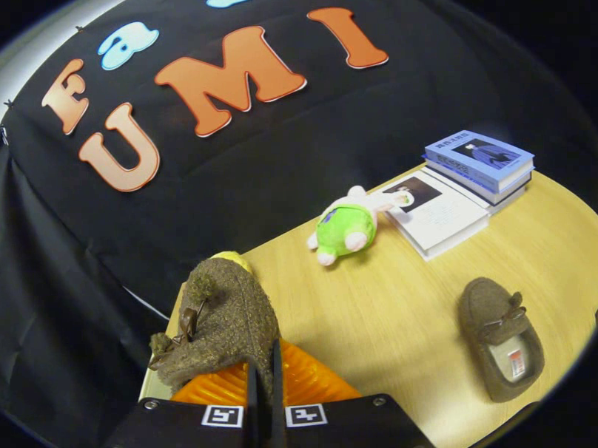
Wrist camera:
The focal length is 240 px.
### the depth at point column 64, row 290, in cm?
I'd estimate 51.9 centimetres.

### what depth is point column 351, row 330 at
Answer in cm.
The depth is 36.8 centimetres.

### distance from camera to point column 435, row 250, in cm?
39.9 centimetres from the camera.

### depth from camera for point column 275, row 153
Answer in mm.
671 millimetres from the camera.

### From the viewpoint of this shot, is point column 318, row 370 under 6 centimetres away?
No

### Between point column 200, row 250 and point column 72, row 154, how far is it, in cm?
roughly 66.0 centimetres

